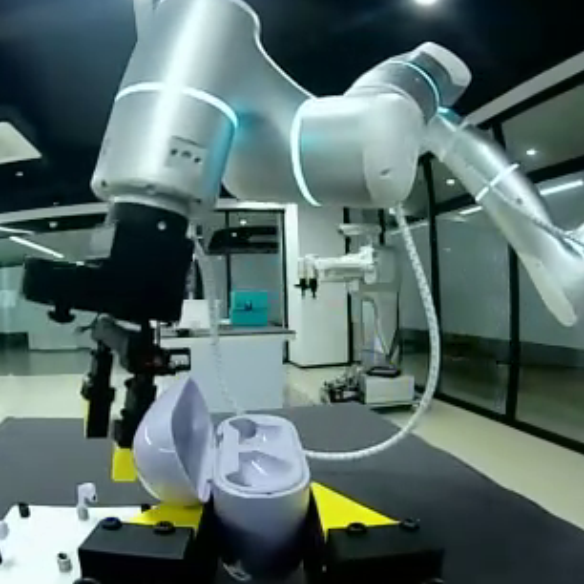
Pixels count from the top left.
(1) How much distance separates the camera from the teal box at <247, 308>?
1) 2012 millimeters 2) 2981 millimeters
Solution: 2)
